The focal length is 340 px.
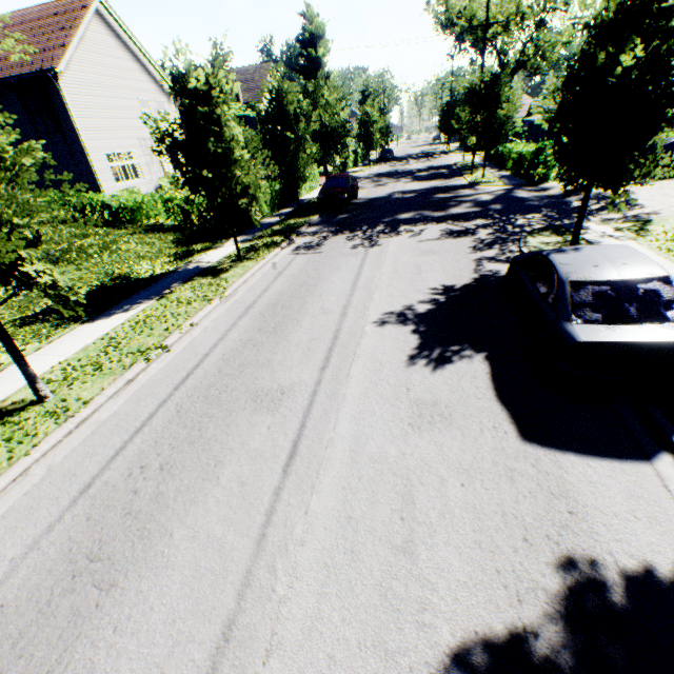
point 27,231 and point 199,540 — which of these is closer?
point 199,540

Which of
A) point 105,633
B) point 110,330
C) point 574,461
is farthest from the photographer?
point 110,330

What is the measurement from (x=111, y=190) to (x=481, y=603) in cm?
2812

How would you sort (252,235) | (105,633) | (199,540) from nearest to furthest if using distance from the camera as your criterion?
(105,633), (199,540), (252,235)

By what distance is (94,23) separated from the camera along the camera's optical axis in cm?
2095

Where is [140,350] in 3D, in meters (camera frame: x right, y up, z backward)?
(-4.35, -0.29, -7.47)

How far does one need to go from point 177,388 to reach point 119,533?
2800mm

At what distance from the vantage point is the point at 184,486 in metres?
4.50

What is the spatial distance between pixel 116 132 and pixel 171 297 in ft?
66.5

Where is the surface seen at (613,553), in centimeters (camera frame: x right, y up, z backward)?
(275, -215, -335)

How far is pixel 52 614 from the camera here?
3.36 meters

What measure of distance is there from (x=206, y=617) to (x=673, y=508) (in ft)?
16.4

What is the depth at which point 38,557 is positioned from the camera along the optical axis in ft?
12.7

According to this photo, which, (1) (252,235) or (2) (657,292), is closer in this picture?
(2) (657,292)

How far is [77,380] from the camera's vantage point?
6750mm

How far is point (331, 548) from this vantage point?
3.64m

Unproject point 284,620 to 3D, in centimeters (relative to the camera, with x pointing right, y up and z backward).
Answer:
(-48, -263, -312)

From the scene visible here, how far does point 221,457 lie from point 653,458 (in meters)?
5.65

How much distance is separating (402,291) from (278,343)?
151 inches

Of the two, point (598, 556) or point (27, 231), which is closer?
point (598, 556)

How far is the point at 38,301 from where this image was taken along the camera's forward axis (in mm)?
10438

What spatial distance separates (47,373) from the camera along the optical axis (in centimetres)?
712

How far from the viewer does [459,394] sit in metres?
5.51
